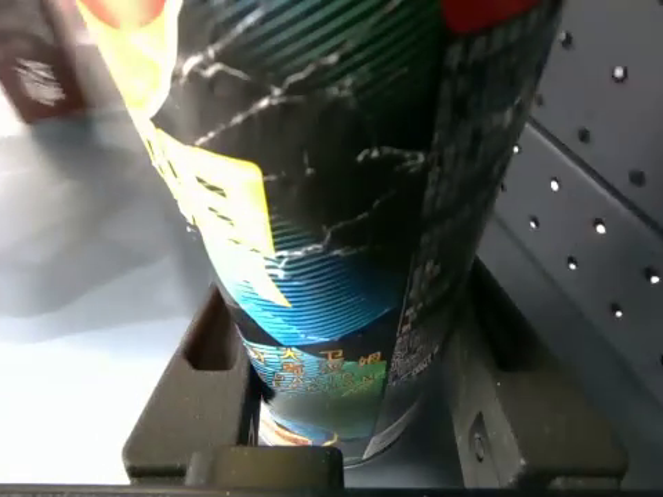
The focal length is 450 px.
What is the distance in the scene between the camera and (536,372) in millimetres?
84

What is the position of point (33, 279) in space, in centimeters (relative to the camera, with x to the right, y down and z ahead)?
(-13.8, 1.4, 20.4)

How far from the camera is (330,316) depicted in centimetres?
6.8

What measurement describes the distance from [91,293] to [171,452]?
156mm

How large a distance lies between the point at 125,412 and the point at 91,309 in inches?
2.00

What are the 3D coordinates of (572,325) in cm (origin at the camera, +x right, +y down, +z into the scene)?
(10.4, 3.3, 19.9)

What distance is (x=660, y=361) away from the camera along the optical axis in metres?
0.165

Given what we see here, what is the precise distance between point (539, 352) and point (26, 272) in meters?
0.219

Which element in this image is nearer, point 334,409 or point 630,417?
point 334,409

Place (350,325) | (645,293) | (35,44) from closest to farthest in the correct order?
(350,325), (645,293), (35,44)

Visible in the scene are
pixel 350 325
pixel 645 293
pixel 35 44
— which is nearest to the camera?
pixel 350 325

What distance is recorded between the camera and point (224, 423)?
7.5 centimetres

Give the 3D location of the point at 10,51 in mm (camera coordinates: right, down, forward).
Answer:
(-180, -110, 245)

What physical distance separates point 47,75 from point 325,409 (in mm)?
272

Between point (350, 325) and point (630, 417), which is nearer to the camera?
point (350, 325)

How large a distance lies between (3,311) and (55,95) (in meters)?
0.142

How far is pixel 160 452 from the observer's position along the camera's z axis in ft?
0.230

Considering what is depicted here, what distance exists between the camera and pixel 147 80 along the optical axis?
0.046 meters

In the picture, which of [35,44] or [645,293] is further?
[35,44]

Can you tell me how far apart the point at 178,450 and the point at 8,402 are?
148mm

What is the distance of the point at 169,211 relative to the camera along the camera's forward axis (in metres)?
0.229

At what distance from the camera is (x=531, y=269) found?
218 mm

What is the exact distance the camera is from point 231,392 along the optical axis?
0.265 feet
